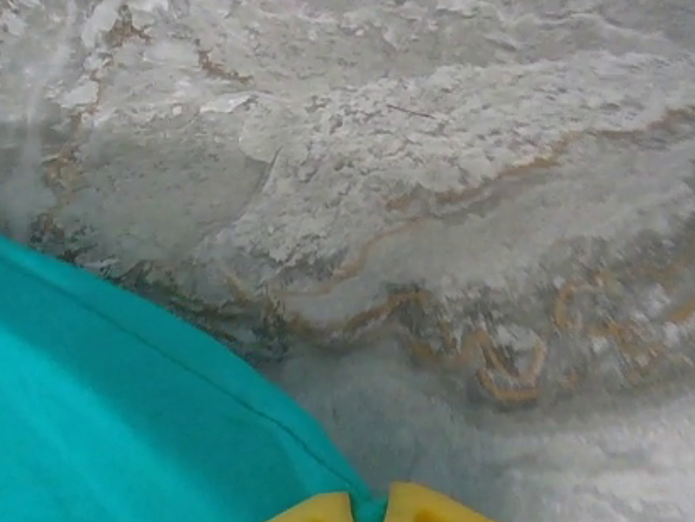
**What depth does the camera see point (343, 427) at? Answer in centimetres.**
18.4

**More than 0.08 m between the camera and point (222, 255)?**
yes

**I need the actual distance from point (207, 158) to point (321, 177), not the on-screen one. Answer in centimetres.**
3.3

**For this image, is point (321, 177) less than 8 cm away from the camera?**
no

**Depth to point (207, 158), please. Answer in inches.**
7.5

